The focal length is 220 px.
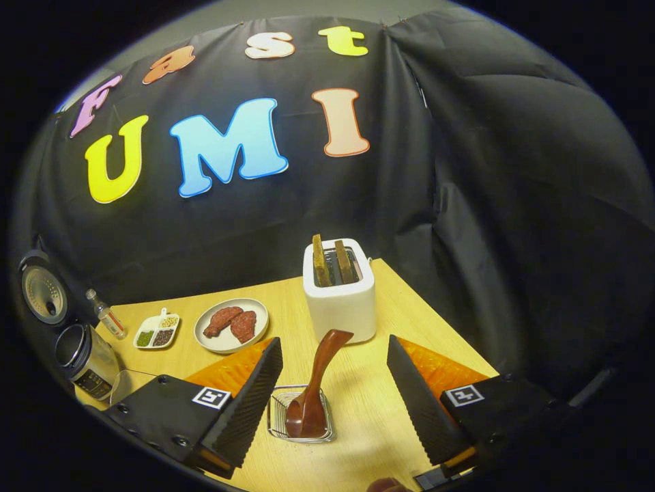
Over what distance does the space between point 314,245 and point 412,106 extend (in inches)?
28.78

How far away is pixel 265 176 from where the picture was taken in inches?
23.56

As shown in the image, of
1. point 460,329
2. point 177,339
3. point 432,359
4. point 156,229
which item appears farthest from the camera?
point 460,329

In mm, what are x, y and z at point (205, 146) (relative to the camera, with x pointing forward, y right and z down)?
(505, -361, -334)

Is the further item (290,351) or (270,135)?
(270,135)

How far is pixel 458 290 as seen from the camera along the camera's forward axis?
28.15 inches

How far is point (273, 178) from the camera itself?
1.998ft

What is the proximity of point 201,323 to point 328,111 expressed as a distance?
0.796 metres

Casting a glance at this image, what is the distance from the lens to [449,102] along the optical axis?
50.7cm

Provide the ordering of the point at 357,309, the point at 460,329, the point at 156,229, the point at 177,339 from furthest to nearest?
the point at 460,329 > the point at 156,229 > the point at 177,339 > the point at 357,309

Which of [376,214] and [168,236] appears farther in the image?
[376,214]

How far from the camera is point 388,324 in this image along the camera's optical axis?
0.428 meters

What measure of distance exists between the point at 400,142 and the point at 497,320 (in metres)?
0.817

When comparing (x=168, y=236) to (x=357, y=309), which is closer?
(x=357, y=309)

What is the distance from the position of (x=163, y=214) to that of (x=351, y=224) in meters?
0.634

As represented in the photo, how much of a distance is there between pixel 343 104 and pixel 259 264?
0.669 m

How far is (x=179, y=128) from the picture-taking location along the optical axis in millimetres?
449

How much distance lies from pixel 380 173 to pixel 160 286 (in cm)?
91.0

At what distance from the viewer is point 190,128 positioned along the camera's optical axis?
0.463 metres

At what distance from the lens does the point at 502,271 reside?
0.548 m

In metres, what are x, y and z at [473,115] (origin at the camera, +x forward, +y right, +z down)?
(0.451, 0.459, -0.482)

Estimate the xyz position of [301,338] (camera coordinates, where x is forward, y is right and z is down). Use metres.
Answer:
(0.421, -0.057, 0.221)

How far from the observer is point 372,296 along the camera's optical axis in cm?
35.3
